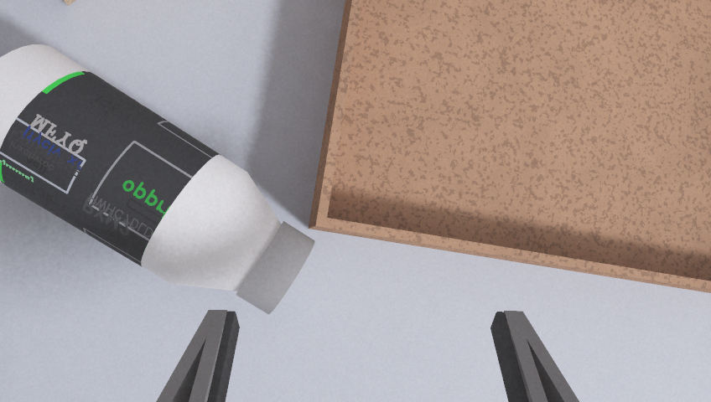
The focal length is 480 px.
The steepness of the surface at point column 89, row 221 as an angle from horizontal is 50 degrees.
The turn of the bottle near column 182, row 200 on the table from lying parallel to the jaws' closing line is 32 degrees.
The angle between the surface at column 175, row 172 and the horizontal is 22 degrees.
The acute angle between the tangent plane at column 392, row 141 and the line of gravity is 90 degrees.
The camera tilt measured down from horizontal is 78 degrees.
